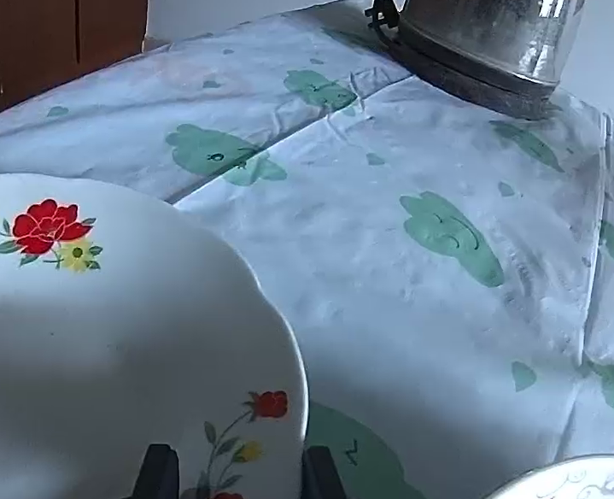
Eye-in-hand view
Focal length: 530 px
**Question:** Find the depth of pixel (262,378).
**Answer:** about 132 mm

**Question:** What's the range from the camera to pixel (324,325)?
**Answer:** about 185 mm

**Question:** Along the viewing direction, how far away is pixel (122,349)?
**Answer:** about 153 mm

